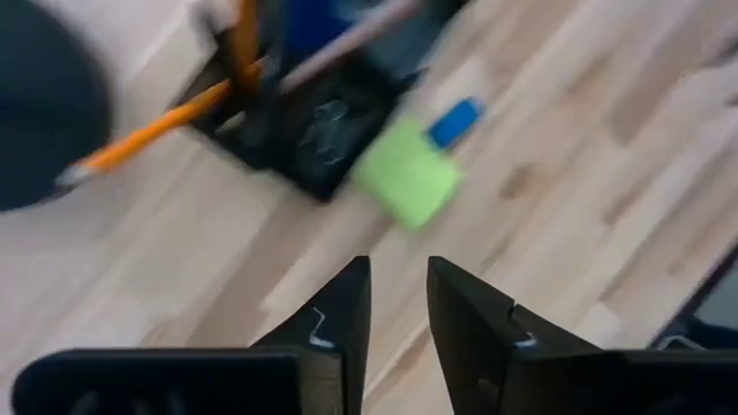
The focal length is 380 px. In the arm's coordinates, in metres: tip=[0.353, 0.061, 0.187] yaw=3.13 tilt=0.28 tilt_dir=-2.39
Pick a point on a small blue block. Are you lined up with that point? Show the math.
Small blue block: pixel (459, 119)
Spot straight below the gripper: (335, 196)
Gap right in the image ≈ 0.103 m
Gap up in the image ≈ 0.061 m
Image right, in the arm's axes = (cos(yaw), sin(yaw)) = (cos(3.13), sin(3.13)) = (-1.000, 0.012)
Image up, in the arm's axes = (-sin(yaw), cos(yaw)) = (-0.012, -1.000)
Move = gap right * image right + gap up * image up = 0.103 * (-1.000, 0.012) + 0.061 * (-0.012, -1.000) = (-0.104, -0.060) m
Goal = tip + move = (0.353, 0.061) + (-0.104, -0.060) = (0.249, 0.001) m
Distance to move = sqrt((-0.104)^2 + (-0.060)^2) = 0.120 m
Lined up (within 0.02 m)? 0.120 >= 0.02, so no
